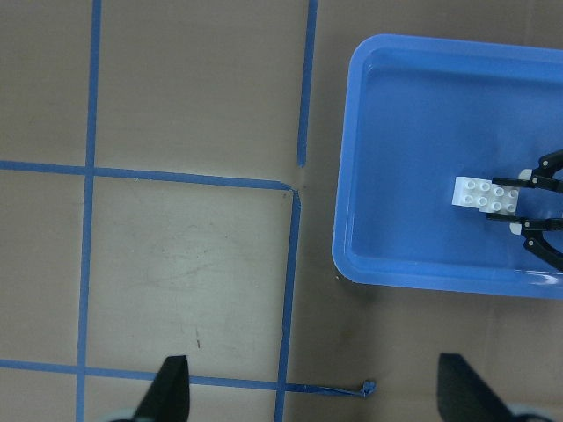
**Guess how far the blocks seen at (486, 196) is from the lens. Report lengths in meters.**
approximately 0.450 meters

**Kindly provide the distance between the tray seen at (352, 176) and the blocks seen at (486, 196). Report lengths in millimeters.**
approximately 151 millimeters

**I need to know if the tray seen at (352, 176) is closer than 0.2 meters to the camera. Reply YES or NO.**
NO

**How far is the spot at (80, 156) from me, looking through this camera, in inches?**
approximately 18.6 inches

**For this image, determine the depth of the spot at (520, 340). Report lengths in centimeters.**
approximately 48.4 centimeters

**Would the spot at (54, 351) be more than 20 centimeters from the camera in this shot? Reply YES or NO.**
YES

